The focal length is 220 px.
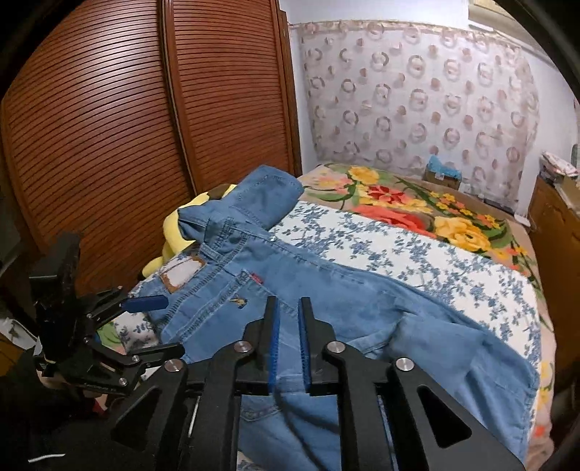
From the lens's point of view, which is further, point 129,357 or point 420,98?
point 420,98

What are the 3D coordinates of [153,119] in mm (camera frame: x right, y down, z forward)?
(-510, -484, 641)

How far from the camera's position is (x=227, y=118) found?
2.925ft

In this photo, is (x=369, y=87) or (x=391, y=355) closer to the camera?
(x=391, y=355)

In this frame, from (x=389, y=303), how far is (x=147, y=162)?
2.908ft

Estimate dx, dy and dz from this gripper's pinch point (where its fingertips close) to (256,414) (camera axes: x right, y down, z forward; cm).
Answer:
(-3.2, 13.1, 4.9)

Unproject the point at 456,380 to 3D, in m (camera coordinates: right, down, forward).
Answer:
(0.181, 0.143, 0.156)

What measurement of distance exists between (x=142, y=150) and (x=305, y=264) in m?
0.767

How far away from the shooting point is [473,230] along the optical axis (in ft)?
2.558

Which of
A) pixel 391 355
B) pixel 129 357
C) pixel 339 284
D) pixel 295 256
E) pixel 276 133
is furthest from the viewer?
pixel 276 133

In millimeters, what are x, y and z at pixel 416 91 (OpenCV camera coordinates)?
(1065, -1287, 1300)

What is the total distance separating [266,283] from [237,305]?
2.02 inches

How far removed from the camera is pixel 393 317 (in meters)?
0.240

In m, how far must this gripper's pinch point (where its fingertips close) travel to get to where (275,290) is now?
0.166

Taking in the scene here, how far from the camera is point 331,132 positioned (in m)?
1.989

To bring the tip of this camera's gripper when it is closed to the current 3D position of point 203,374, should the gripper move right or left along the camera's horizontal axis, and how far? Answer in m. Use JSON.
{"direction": "left", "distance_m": 0.031}

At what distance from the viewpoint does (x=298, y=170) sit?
1533mm

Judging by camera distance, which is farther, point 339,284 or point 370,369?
point 339,284

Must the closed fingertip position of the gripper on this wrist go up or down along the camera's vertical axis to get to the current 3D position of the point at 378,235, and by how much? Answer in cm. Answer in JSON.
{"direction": "up", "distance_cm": 5.7}

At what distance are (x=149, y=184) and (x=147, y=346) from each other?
0.703 metres

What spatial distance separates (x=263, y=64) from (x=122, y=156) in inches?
33.92

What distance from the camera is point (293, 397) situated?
187mm

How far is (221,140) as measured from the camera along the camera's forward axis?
3.006 ft

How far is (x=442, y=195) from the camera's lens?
105.7 cm

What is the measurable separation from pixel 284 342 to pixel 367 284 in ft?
0.432

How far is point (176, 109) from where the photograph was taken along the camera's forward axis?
0.676 metres

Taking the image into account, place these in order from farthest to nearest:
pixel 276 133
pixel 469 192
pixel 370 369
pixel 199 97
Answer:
pixel 469 192, pixel 276 133, pixel 199 97, pixel 370 369
